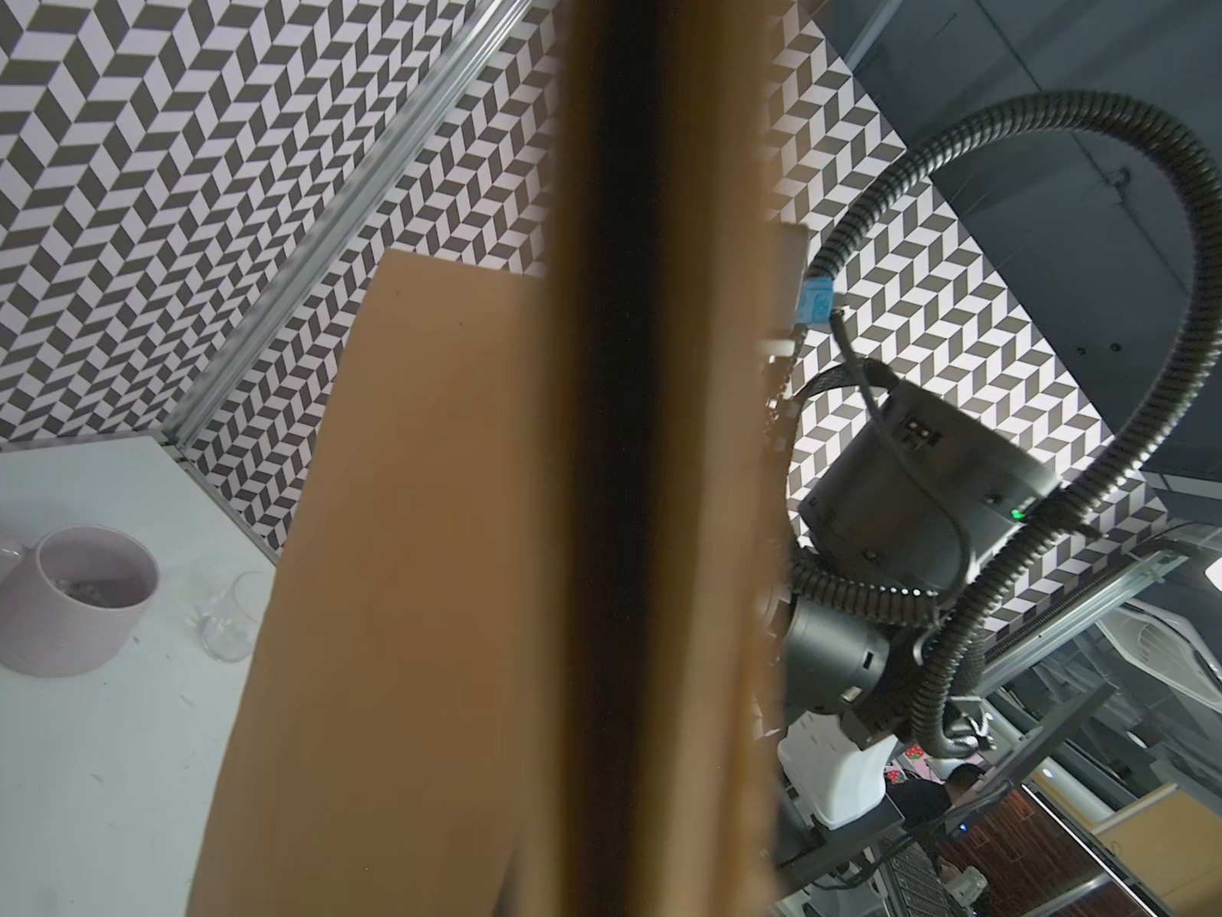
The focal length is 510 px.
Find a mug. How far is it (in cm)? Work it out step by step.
Location: (60, 616)
Edge pixels: (44, 536), (54, 676)
Size in the image = sqrt((54 - 44)^2 + (676 - 536)^2) = 140 px
True size ≈ 11.3 cm
Distance = focal length * true size / size in the image = 510 * 11.3 / 140 = 41.2 cm
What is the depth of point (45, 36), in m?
0.338
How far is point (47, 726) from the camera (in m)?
0.420
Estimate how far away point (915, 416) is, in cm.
16.8
